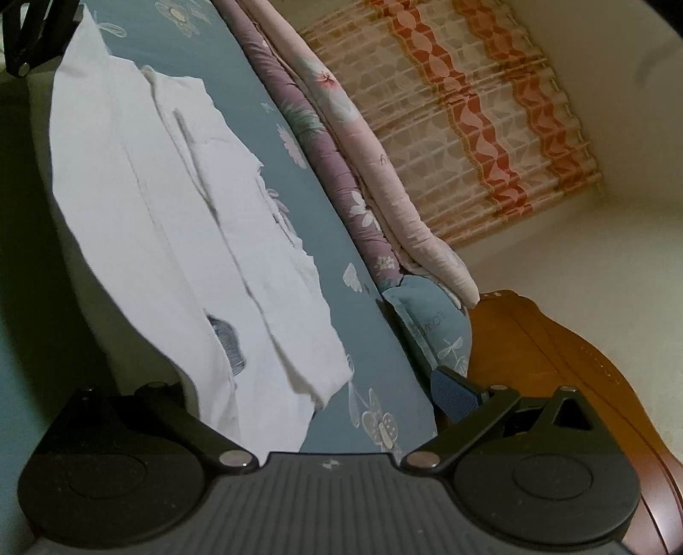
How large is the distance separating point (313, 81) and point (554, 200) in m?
2.365

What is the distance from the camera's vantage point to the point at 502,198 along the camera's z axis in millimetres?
2243

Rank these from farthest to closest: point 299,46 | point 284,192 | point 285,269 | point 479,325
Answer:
point 479,325 → point 299,46 → point 284,192 → point 285,269

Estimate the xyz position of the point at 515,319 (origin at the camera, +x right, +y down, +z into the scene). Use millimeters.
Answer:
(854, 113, 1287)

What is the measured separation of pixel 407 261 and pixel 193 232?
831 millimetres

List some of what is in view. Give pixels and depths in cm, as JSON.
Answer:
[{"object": "red-patterned curtain", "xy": [490, 106], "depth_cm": 200.6}, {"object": "blue pillow", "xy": [431, 324], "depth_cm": 87.6}, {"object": "wooden headboard", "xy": [555, 363], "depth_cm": 89.9}, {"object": "white T-shirt", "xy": [170, 192], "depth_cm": 25.5}]

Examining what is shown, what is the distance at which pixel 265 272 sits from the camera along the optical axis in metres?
0.351

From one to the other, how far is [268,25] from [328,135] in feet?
1.704

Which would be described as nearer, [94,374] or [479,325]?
[94,374]

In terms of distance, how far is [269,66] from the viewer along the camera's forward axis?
0.840 meters

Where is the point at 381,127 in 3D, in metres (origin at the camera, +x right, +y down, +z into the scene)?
(0.404, -1.311, 2.231)

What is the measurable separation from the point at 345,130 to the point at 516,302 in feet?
3.982

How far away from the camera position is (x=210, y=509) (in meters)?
0.042

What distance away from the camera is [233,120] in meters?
0.480

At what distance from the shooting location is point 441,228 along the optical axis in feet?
7.936

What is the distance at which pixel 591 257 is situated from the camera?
4.986ft

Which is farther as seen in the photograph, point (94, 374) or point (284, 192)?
point (284, 192)

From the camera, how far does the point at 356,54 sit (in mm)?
2035
